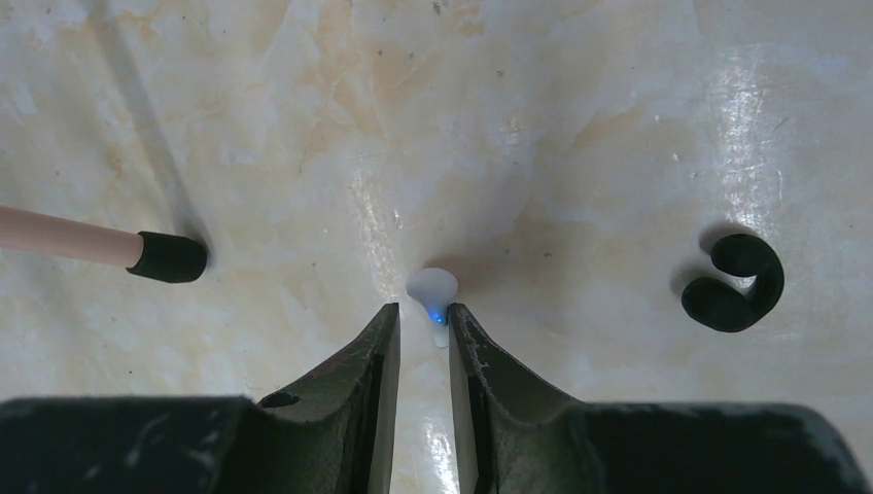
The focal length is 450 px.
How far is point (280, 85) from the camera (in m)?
0.155
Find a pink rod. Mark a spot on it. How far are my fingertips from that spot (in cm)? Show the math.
Where the fingertips would meet: pixel (424, 311), depth ≈ 14.9 cm
Pink rod: pixel (49, 236), depth ≈ 14.6 cm
Forward = object depth − fingertip depth = 14.6 − 14.9 = -0.3 cm
Right of the fingertips ≈ -12.4 cm
Down from the fingertips ≈ -2.5 cm
Distance = √(forward² + right² + down²) = √((-0.3)² + (-12.4)² + (-2.5)²) = 12.7 cm
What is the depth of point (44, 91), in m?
0.194
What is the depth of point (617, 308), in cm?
14.0
